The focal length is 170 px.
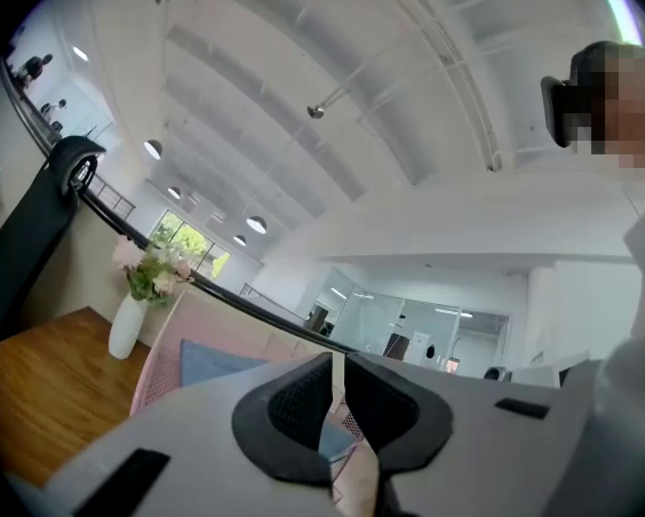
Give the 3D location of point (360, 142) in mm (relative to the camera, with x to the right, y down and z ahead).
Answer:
(554, -1789, 2340)

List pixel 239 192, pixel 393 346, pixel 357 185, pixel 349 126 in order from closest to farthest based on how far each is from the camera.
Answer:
pixel 393 346
pixel 349 126
pixel 357 185
pixel 239 192

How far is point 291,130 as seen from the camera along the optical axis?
270.8 cm

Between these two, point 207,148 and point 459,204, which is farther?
point 207,148

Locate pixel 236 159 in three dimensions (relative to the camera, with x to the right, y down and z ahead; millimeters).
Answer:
(-2151, -2443, 3783)

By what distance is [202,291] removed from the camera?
517mm

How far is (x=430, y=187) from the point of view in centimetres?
204.6

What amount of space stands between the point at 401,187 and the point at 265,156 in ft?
9.53

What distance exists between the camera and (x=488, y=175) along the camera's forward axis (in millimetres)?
1405

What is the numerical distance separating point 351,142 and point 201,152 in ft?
13.38

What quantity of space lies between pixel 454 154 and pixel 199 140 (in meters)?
5.39

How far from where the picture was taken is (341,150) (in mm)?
2676

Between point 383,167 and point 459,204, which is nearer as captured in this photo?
point 459,204

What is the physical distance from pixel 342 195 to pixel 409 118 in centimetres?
200.6

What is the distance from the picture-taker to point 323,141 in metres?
2.68

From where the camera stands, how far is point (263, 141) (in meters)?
3.15

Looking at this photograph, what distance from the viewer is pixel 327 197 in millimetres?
3807
